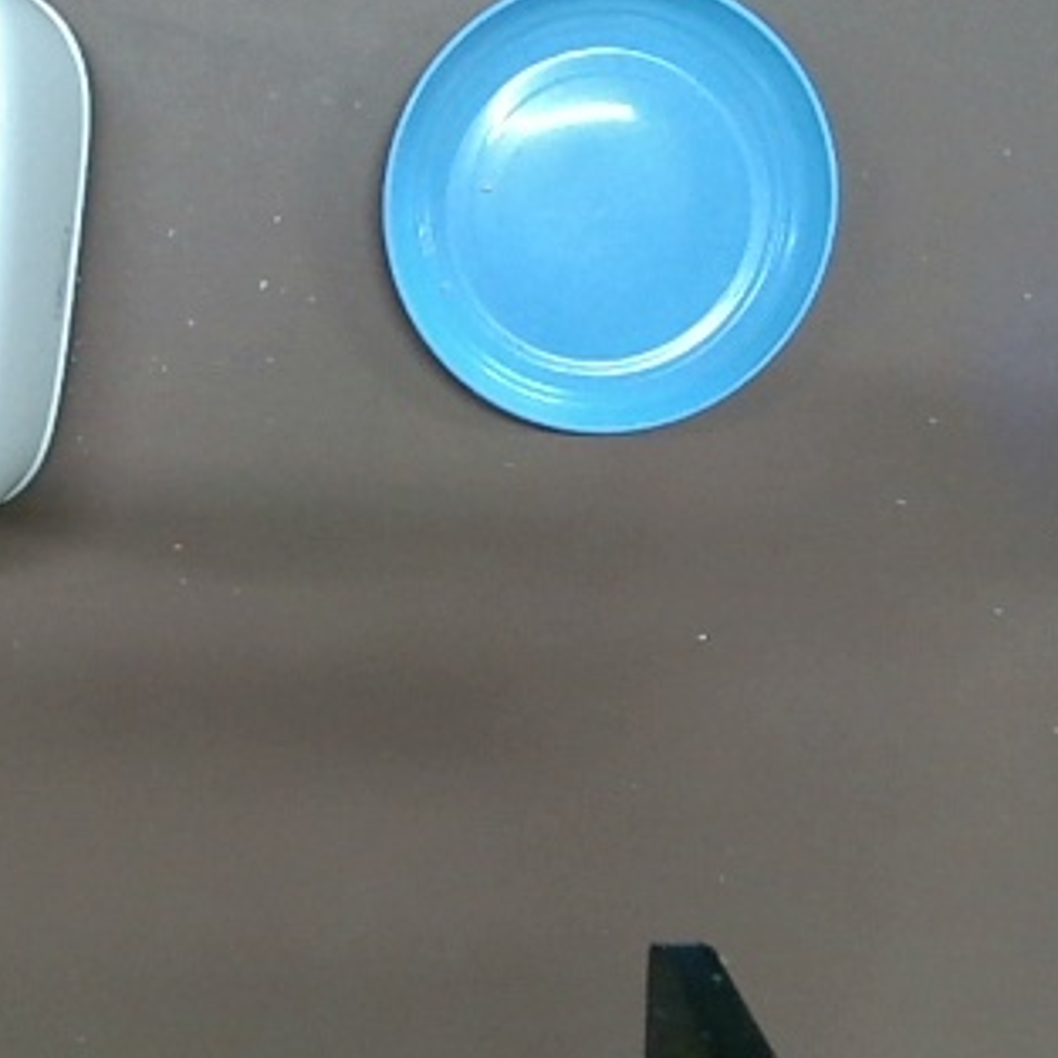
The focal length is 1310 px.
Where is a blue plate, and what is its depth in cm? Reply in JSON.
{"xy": [613, 190], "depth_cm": 58.5}
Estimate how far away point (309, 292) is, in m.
0.595
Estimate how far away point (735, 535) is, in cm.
62.9
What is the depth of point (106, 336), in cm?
59.6
